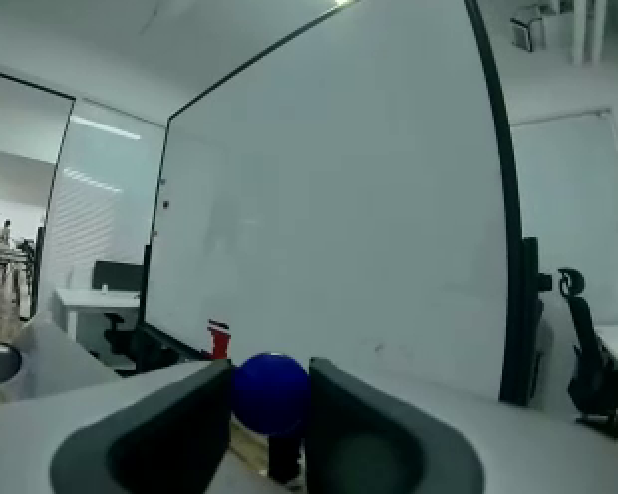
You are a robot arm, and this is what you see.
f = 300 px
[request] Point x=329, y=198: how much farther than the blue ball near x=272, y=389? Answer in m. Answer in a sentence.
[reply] Relative to the blue ball near x=272, y=389, point x=329, y=198 is further back by 0.47 meters.
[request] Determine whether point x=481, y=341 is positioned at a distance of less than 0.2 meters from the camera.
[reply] no
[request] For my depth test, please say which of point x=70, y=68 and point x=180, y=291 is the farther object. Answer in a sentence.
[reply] Comparing point x=70, y=68 with point x=180, y=291, the object at greater depth is point x=70, y=68.
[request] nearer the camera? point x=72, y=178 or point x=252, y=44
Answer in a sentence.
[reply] Looking at point x=72, y=178 and point x=252, y=44, what sits nearer the lens is point x=72, y=178.
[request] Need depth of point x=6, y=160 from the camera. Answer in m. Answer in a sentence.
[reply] The camera sees point x=6, y=160 at a depth of 1.63 meters.
